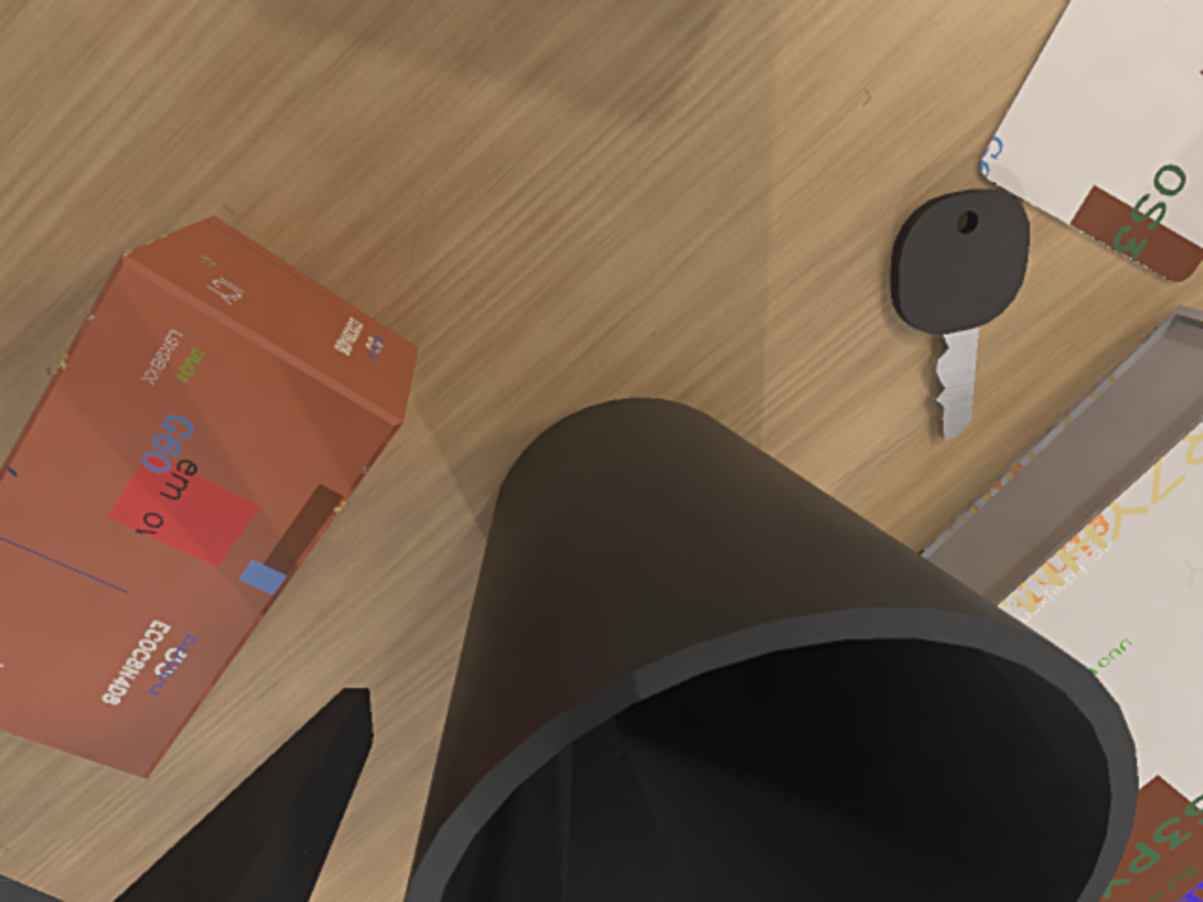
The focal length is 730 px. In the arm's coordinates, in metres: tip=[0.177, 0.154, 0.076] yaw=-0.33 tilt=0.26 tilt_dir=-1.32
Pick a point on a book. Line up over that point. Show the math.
Book: pixel (1117, 577)
Going straight down, the gripper lands at: (473, 697)
Gap right in the image ≈ 0.122 m
Gap up in the image ≈ -0.002 m
Image right, in the arm's axes = (cos(yaw), sin(yaw)) = (cos(-0.33), sin(-0.33)) = (0.946, -0.324)
Image up, in the arm's axes = (-sin(yaw), cos(yaw)) = (0.324, 0.946)
Move = gap right * image right + gap up * image up = 0.122 * (0.946, -0.324) + (-0.002) * (0.324, 0.946) = (0.115, -0.041) m
Target = tip + move = (0.177, 0.154) + (0.115, -0.041) = (0.292, 0.113) m
Length of the move = sqrt(0.115^2 + (-0.041)^2) = 0.122 m
Lined up before the move (within 0.02 m)? 0.122 >= 0.02, so no
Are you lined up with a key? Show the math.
Key: pixel (959, 284)
Going straight down, the gripper lands at: (473, 697)
Gap right in the image ≈ 0.090 m
Gap up in the image ≈ 0.051 m
Image right, in the arm's axes = (cos(yaw), sin(yaw)) = (cos(-0.33), sin(-0.33)) = (0.946, -0.324)
Image up, in the arm's axes = (-sin(yaw), cos(yaw)) = (0.324, 0.946)
Move = gap right * image right + gap up * image up = 0.090 * (0.946, -0.324) + 0.051 * (0.324, 0.946) = (0.102, 0.019) m
Target = tip + move = (0.177, 0.154) + (0.102, 0.019) = (0.279, 0.173) m
Length of the move = sqrt(0.102^2 + 0.019^2) = 0.104 m
Lined up (within 0.02 m)? 0.104 >= 0.02, so no
